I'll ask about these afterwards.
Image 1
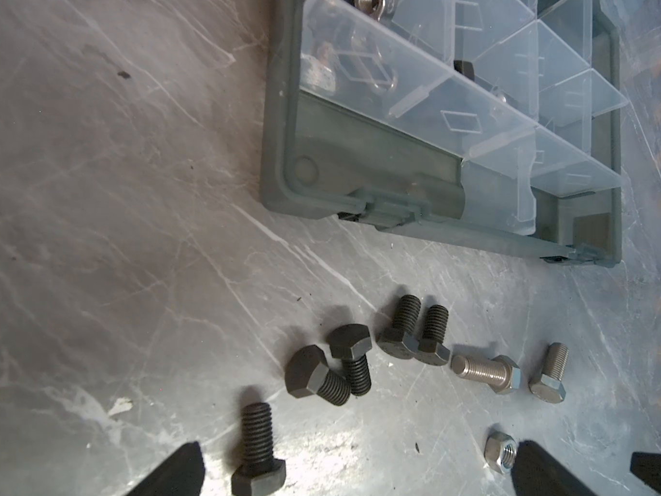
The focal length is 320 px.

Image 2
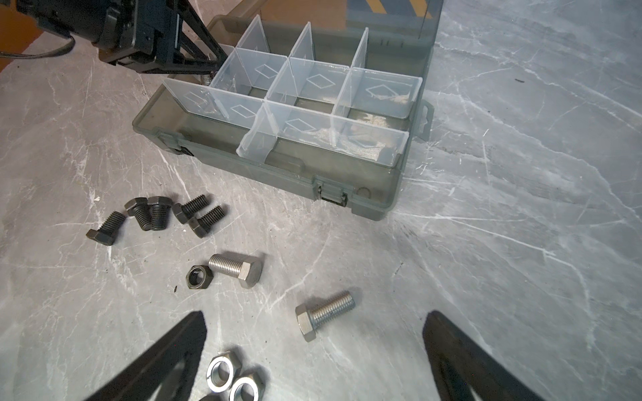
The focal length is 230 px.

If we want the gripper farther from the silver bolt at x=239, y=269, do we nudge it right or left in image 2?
Right
